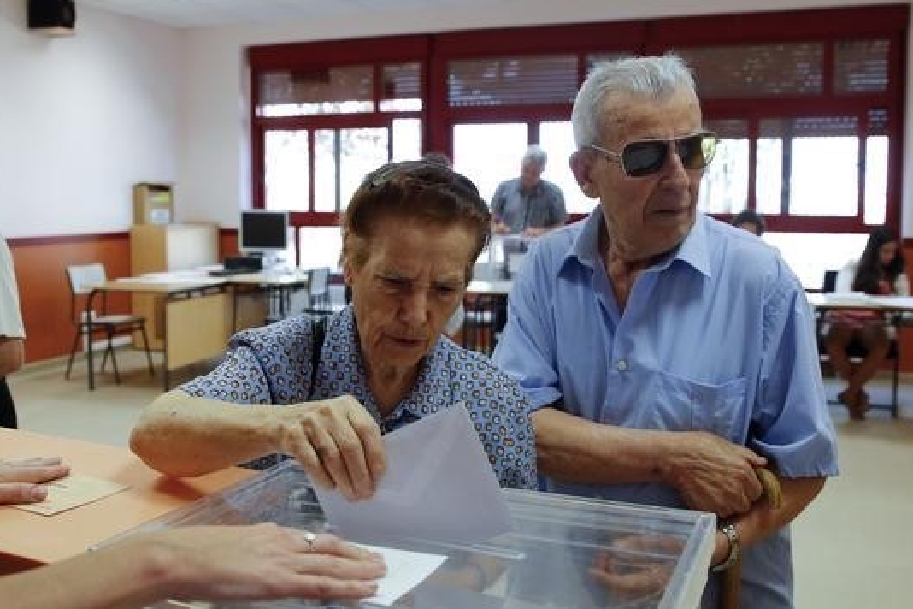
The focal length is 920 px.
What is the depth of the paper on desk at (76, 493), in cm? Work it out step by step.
Opposite edges: (16, 507), (123, 485)
Physical span ≈ 13.4 cm
Span in pixels = √((123 − 16)² + (507 − 485)²) = 109 px
Depth = focal length × physical span / span in pixels = 920 × 13.4 / 109 = 113.1 cm
